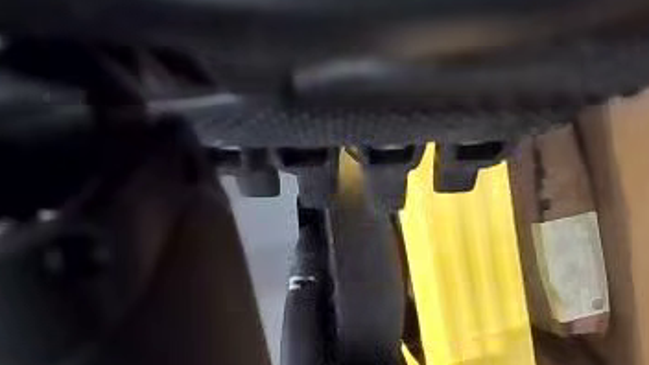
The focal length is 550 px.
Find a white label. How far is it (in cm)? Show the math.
Pixel: (570, 257)
Edge pixels: (563, 220), (581, 318)
Size in pixels = √((581 - 563)² + (318 - 220)²) = 100 px
True size ≈ 8.8 cm
Distance = focal length × true size / size in pixels = 550 × 8.8 / 100 = 48.4 cm
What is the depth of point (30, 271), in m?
0.046
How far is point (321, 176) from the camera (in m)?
0.135
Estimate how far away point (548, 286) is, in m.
0.464
